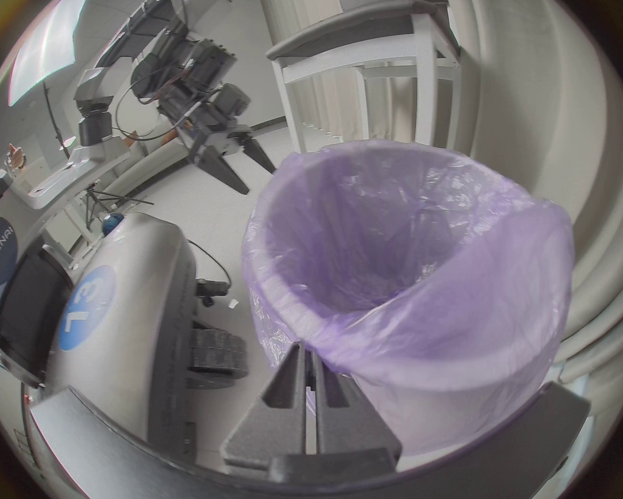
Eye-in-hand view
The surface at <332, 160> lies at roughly 6 inches from the camera.
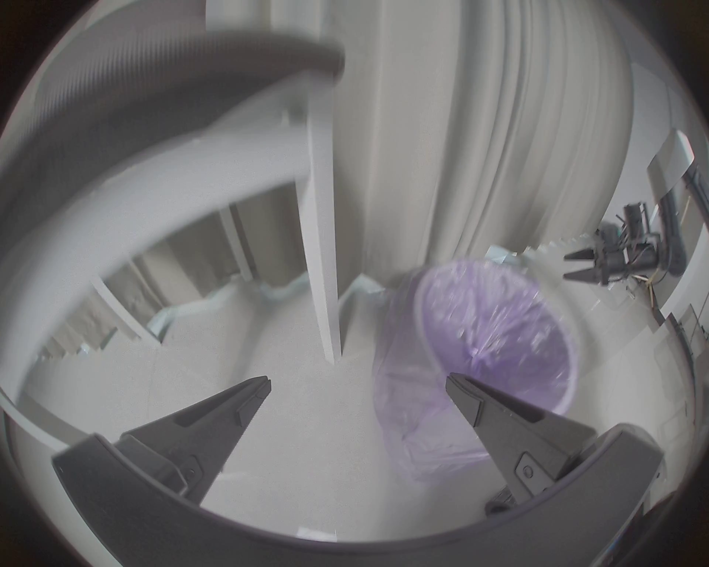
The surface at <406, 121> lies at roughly 11 inches from the camera.
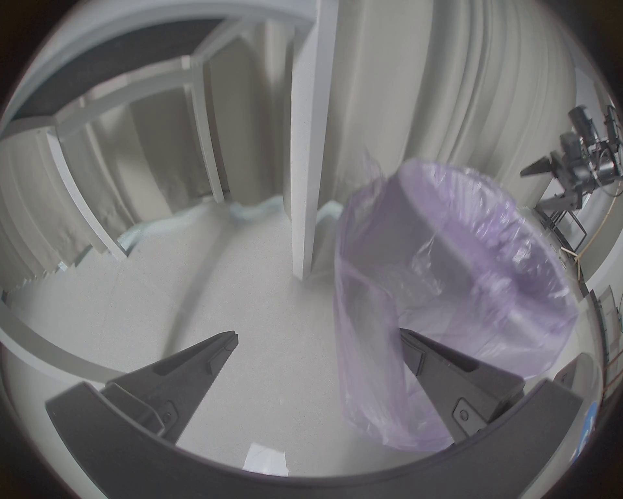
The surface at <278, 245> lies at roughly 15 inches from the camera.
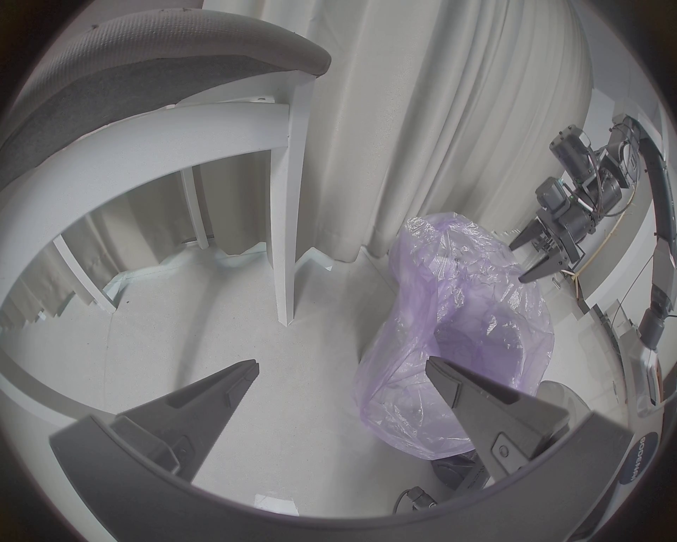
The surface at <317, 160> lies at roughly 14 inches from the camera.
